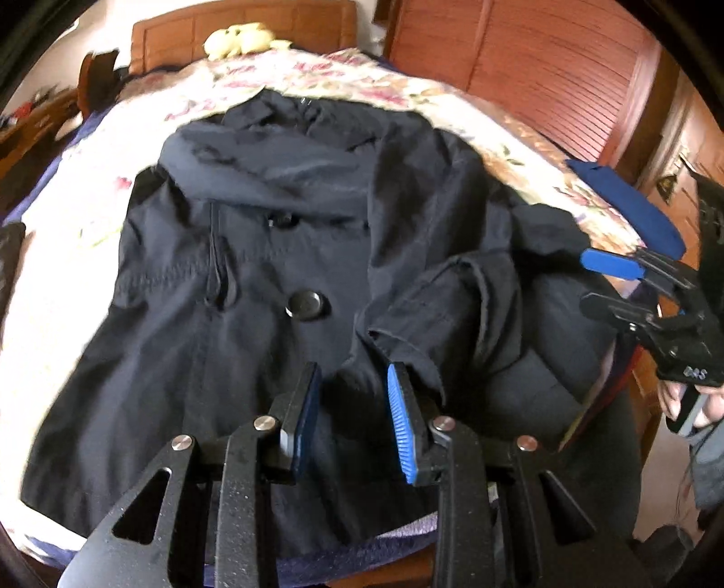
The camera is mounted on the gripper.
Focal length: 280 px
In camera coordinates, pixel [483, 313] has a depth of 11.3 cm.
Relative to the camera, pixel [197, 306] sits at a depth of 14.7 cm.
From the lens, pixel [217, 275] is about 16.7 cm away.
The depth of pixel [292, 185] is 22.5 cm.
